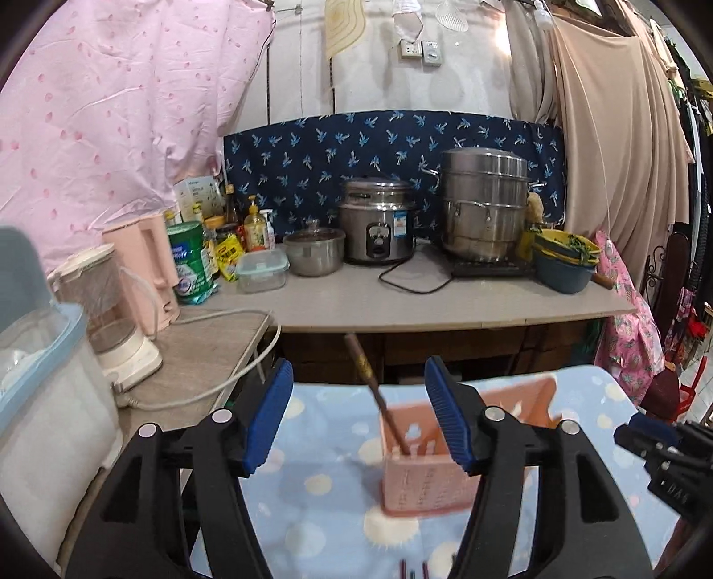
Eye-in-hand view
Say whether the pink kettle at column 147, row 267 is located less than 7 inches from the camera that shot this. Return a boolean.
False
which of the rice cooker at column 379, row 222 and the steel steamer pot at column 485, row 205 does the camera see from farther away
The rice cooker
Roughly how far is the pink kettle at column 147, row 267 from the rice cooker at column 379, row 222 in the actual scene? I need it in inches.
24.4 inches
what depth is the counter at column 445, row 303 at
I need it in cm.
62.6 centimetres
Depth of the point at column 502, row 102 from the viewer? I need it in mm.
912 millimetres
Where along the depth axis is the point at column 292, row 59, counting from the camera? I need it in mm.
869 millimetres
